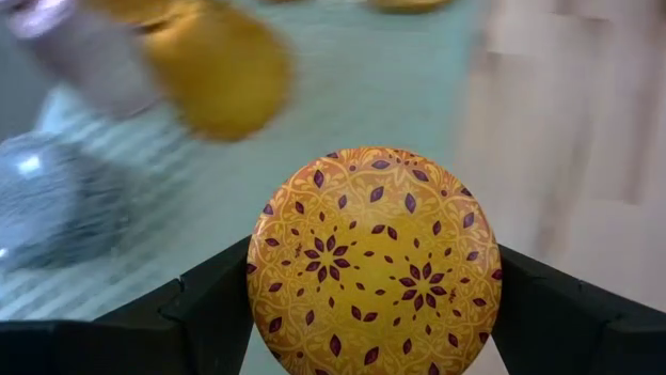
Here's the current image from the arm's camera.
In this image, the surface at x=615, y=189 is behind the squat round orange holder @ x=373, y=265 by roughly 18.6 centimetres.
